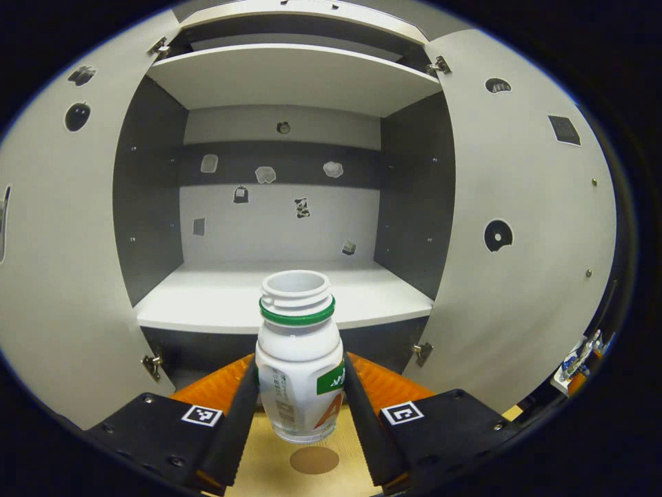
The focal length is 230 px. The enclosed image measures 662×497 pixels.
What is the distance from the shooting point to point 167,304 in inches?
10.04

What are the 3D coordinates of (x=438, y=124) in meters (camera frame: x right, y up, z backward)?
(0.201, 0.246, -0.299)

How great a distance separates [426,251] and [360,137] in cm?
36.6

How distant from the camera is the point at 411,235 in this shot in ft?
1.408

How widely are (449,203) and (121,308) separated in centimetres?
49.5

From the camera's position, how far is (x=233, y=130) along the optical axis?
1.350 ft

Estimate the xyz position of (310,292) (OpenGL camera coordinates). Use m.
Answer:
(-0.009, -0.022, -0.094)

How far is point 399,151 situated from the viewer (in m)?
0.445

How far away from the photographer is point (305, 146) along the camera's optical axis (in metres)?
0.475

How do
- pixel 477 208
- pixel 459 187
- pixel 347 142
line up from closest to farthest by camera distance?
pixel 477 208 → pixel 459 187 → pixel 347 142

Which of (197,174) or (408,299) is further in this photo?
(197,174)

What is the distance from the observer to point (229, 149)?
423 mm

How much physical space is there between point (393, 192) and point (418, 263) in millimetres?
200

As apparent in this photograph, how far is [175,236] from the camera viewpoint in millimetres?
405

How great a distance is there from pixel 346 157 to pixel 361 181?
82 millimetres

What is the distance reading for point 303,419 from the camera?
0.330ft

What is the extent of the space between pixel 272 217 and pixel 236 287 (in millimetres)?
216

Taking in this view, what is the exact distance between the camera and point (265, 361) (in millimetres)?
95

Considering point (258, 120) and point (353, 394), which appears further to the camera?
point (258, 120)

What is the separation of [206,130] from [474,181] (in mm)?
549

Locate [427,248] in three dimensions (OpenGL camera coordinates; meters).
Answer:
(0.179, 0.000, -0.378)

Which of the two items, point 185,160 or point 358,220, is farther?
point 358,220

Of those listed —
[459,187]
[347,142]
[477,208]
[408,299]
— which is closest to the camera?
[477,208]
